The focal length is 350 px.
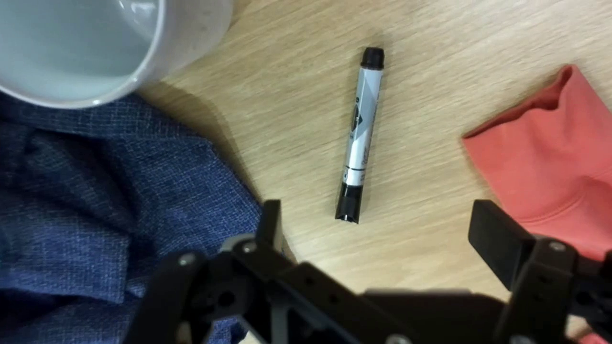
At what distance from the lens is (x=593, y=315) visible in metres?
0.11

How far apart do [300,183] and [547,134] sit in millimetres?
177

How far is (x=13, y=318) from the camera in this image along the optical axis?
284 millimetres

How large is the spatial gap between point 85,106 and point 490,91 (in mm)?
243

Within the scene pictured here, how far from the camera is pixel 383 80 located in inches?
9.70

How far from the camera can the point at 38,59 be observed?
14.9 centimetres

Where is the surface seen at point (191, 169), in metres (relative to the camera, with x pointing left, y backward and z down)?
(0.091, -0.274, -0.003)

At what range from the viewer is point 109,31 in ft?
0.66

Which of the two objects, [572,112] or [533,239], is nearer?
[533,239]

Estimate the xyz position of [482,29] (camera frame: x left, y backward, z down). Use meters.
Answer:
(-0.114, -0.231, -0.095)

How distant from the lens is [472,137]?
25.6cm

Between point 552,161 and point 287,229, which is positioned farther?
point 287,229

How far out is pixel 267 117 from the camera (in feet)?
0.85

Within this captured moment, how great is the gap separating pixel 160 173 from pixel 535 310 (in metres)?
0.26

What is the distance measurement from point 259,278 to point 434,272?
0.841ft

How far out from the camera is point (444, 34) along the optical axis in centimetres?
23.3

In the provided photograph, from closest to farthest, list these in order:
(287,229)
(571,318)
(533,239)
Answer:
(533,239)
(287,229)
(571,318)

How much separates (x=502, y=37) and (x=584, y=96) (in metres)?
0.07

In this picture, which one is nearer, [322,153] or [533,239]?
[533,239]

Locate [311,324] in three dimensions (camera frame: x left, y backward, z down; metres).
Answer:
(-0.001, -0.083, 0.036)

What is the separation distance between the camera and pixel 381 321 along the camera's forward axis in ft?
0.24

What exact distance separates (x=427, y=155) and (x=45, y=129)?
0.27 m

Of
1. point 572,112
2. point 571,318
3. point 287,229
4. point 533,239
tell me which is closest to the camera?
point 533,239
